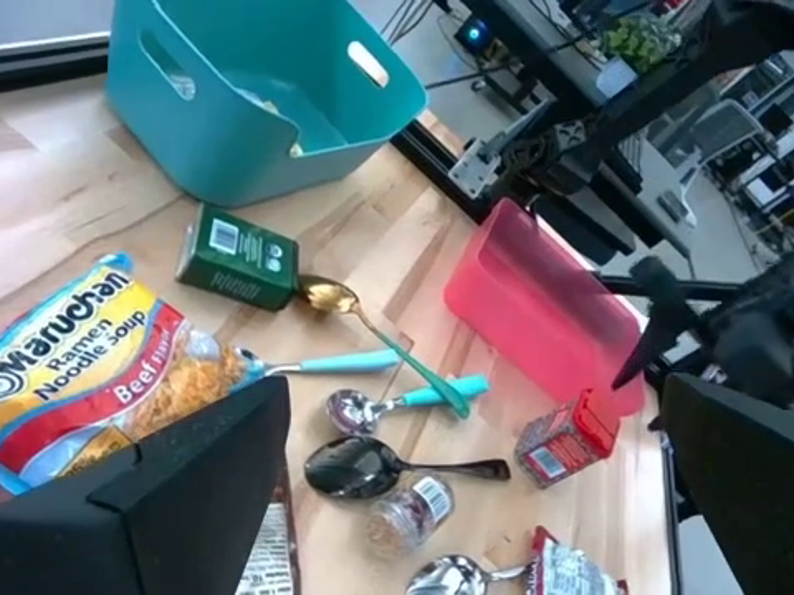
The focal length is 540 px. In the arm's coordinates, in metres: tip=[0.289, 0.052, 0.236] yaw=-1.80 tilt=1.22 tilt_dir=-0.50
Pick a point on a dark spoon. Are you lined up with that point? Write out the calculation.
Dark spoon: at (353, 468)
Going straight down, the gripper lands: below the picture
Offset right in the picture ≈ 0.100 m
Offset up in the picture ≈ 0.118 m
Picture right, in the arm's axes = (cos(yaw), sin(yaw)) = (cos(-1.80), sin(-1.80)) = (-0.227, -0.974)
Picture up, in the arm's axes = (-sin(yaw), cos(yaw)) = (0.974, -0.227)
Move = offset right · picture right + offset up · picture up = 0.100 · (-0.227, -0.974) + 0.118 · (0.974, -0.227) = (0.092, -0.124) m
New position = tip + move = (0.289, 0.052) + (0.092, -0.124) = (0.381, -0.072) m
Distance to move = √(0.092² + (-0.124)²) = 0.154 m
Lined up (within 0.02 m)? 0.154 ≥ 0.02, so no
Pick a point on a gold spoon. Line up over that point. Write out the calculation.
Gold spoon: at (328, 295)
Going straight down, the gripper lands: below the picture
Offset right in the picture ≈ 0.054 m
Offset up in the picture ≈ 0.256 m
Picture right, in the arm's axes = (cos(yaw), sin(yaw)) = (cos(-1.80), sin(-1.80)) = (-0.227, -0.974)
Picture up, in the arm's axes = (-sin(yaw), cos(yaw)) = (0.974, -0.227)
Move = offset right · picture right + offset up · picture up = 0.054 · (-0.227, -0.974) + 0.256 · (0.974, -0.227) = (0.237, -0.111) m
New position = tip + move = (0.289, 0.052) + (0.237, -0.111) = (0.526, -0.059) m
Distance to move = √(0.237² + (-0.111)²) = 0.262 m
Lined up before the move (within 0.02 m)? 0.262 ≥ 0.02, so no
